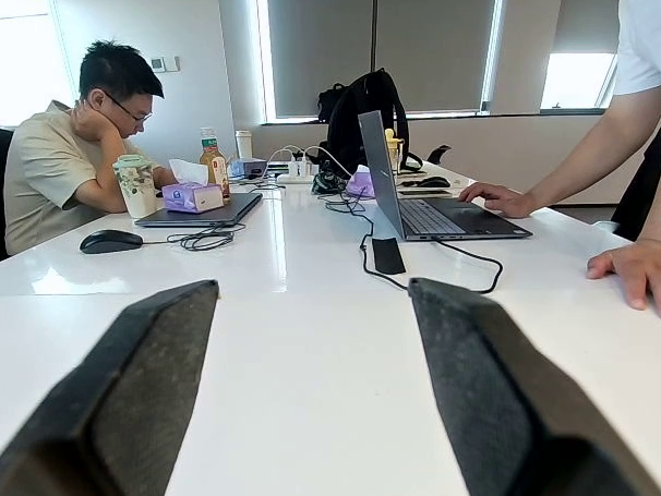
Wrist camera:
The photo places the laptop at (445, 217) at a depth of 76.5 centimetres.
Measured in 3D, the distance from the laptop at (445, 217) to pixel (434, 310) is 72.5 centimetres.
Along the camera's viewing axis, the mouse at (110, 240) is 62.9 centimetres out.
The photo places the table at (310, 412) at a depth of 26.8 centimetres.
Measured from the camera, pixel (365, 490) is 20.9 centimetres away.
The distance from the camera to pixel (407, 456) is 23.2 centimetres.
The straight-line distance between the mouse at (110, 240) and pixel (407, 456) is 64.1 centimetres.
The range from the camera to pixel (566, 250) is 59.0 centimetres.
